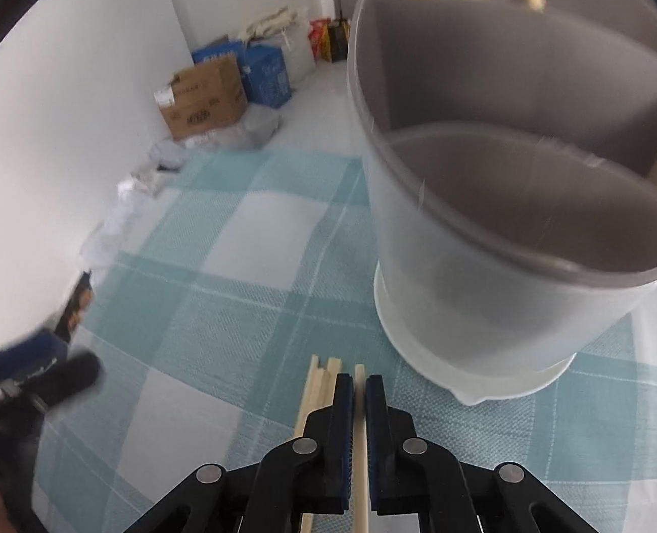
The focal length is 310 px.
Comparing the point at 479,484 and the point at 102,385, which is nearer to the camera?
the point at 479,484

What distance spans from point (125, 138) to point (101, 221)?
288 mm

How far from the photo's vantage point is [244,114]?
101.0cm

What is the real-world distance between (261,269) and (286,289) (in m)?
0.03

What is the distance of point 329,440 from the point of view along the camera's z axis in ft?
0.25

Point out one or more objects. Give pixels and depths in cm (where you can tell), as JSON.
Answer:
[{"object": "grey round utensil holder", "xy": [528, 194]}, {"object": "teal checked cloth", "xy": [229, 305], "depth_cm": 19.1}]

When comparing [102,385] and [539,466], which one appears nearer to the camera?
[539,466]

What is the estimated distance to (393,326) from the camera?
149 mm

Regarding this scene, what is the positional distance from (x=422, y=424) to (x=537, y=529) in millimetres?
99

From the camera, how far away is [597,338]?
132 millimetres

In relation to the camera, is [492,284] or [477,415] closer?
[492,284]

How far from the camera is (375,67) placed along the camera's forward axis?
0.09m

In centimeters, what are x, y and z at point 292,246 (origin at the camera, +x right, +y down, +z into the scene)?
(-2.4, -1.4, 20.9)

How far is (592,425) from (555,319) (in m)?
0.11

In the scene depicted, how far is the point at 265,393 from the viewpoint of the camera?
0.508 ft

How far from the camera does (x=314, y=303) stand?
182 millimetres

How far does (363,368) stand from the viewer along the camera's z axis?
14.8 cm

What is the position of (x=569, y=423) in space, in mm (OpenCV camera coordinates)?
(126, 80, 111)
